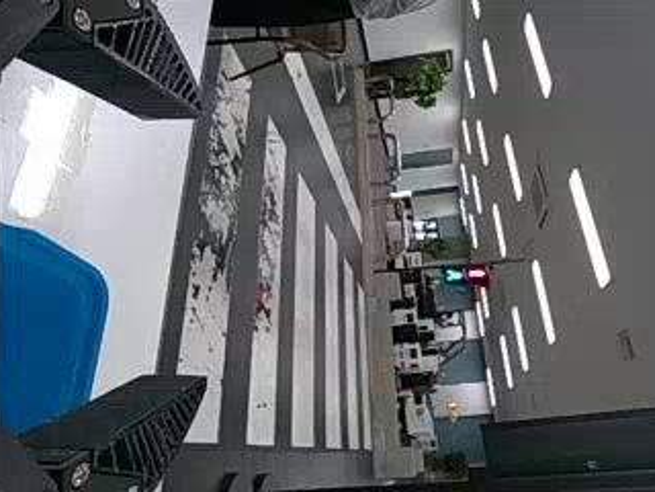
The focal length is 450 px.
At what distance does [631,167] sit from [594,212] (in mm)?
866

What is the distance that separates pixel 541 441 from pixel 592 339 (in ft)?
12.541

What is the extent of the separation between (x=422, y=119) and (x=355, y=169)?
2.230 m

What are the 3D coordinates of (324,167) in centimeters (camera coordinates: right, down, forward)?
(-2.3, -89.5, 506.6)

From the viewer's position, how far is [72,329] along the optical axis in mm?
318

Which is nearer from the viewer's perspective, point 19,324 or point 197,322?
point 19,324

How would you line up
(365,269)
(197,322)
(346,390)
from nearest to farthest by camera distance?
(197,322) → (346,390) → (365,269)

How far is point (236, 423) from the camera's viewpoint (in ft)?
7.645

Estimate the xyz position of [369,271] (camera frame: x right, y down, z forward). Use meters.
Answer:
(0.681, 0.405, 7.046)

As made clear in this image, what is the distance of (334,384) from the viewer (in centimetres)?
444.6

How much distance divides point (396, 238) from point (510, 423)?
6916 mm

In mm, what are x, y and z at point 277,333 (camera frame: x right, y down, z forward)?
(-329, 585, 3040)

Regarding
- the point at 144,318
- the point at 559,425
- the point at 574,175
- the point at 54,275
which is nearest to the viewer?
the point at 54,275

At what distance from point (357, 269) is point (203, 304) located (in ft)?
14.547

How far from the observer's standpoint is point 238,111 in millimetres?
2814

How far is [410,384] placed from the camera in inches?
380.55

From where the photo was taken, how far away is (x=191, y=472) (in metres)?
1.896

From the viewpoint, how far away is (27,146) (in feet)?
1.241

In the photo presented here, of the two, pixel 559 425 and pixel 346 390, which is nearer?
pixel 559 425

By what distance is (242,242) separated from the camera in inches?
104.54

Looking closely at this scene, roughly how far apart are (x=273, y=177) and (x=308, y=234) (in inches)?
34.80

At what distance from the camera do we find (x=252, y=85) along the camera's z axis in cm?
315.3

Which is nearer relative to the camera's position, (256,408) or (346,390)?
(256,408)
